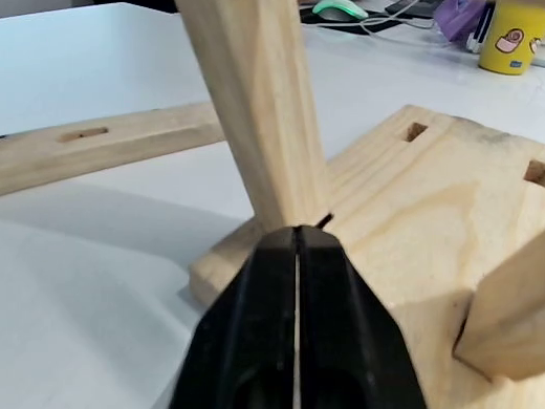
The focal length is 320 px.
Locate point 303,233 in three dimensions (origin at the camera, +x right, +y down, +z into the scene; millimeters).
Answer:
(9, 8, 89)

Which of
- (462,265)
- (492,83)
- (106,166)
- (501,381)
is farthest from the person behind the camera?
(492,83)

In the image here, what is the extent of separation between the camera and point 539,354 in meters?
0.083

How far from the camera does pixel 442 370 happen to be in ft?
0.319

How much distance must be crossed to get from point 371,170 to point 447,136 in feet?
0.273

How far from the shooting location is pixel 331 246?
0.258ft

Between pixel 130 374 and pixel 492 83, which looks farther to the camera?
pixel 492 83

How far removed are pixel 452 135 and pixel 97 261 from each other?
0.246m

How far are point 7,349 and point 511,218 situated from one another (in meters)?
0.239

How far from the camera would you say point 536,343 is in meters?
0.082

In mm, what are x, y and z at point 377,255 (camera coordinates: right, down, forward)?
(46, 22, 137)

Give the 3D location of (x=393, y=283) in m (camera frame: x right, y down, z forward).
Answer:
(0.049, 0.032, 0.124)

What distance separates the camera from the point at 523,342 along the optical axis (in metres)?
0.084

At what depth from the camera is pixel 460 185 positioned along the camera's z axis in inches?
7.25

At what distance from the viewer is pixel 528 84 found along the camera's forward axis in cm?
43.1

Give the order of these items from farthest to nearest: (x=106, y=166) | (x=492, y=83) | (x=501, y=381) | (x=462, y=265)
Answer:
(x=492, y=83) > (x=106, y=166) > (x=462, y=265) > (x=501, y=381)

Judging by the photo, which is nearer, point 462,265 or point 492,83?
point 462,265

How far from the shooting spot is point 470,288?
12.3 centimetres

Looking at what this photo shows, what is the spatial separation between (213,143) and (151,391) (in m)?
0.190

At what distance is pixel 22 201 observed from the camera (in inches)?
7.95

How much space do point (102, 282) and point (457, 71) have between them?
51.5cm
